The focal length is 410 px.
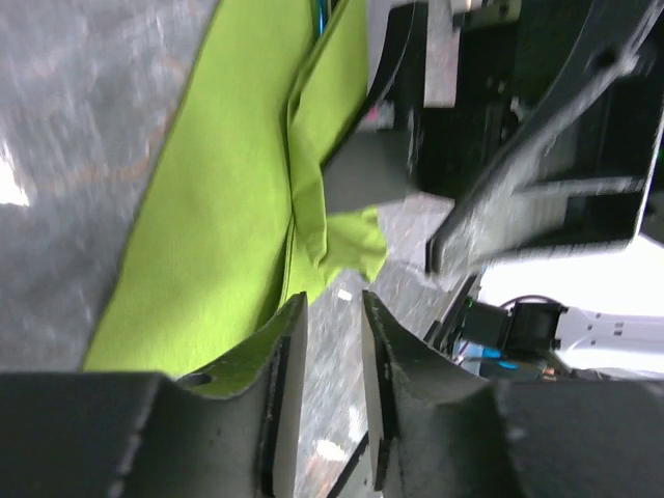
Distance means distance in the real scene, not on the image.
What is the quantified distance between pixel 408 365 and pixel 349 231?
0.448 ft

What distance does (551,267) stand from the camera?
84.3 cm

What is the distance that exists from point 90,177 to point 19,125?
20 mm

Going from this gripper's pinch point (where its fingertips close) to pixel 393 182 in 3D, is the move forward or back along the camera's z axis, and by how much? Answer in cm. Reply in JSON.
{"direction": "forward", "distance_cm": 6.7}

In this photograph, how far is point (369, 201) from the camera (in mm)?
211

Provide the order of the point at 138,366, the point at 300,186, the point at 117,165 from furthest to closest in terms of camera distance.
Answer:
the point at 300,186 → the point at 138,366 → the point at 117,165

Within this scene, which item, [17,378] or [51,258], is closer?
[17,378]

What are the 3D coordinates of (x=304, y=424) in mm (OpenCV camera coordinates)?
(-21, 110, 257)

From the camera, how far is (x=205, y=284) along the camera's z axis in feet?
0.516

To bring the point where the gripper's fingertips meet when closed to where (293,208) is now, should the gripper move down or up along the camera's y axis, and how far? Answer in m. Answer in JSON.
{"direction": "up", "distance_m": 0.039}

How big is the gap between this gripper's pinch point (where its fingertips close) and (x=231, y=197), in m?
0.057

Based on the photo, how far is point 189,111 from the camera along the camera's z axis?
133 millimetres

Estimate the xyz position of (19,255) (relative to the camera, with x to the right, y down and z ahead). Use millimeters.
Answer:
(-80, 1, 101)

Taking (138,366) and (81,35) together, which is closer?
(81,35)

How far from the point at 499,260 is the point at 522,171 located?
3.0cm

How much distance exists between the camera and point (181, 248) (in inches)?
5.63

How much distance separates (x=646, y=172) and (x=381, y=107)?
4.44 inches

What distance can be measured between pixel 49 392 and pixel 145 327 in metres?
0.114

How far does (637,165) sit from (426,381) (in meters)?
0.122

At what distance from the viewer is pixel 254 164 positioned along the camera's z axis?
0.543ft

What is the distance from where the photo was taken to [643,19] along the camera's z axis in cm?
11.8

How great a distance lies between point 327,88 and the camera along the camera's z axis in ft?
0.595

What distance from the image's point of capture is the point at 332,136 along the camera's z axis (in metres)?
0.192

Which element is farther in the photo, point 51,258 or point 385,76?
point 385,76

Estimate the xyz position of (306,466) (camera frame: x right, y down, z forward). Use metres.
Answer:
(-0.021, 0.146, 0.274)

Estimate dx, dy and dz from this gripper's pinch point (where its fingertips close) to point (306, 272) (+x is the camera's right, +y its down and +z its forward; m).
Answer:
(-0.015, -0.007, 0.062)

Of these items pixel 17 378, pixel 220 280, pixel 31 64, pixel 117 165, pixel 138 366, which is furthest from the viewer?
pixel 220 280
